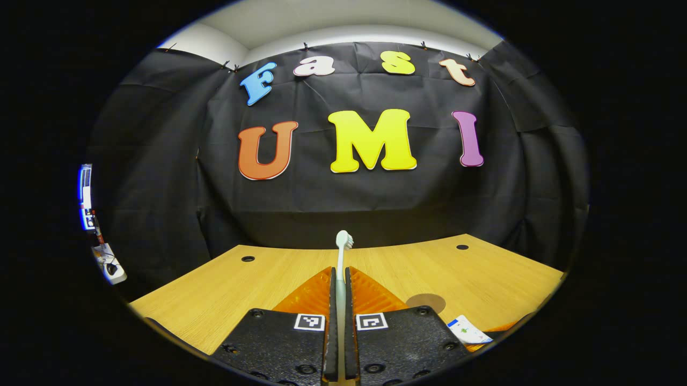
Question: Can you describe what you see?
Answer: I see my gripper holding what looks like a toothbrush over a wooden table, with colourful letters spelling "Fast UMI" on a black curtain behind it.

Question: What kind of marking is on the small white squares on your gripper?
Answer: Black-and-white square marker patterns

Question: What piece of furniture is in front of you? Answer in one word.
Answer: Table

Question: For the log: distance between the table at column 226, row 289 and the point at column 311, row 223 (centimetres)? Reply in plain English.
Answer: About 40.9 cm apart.

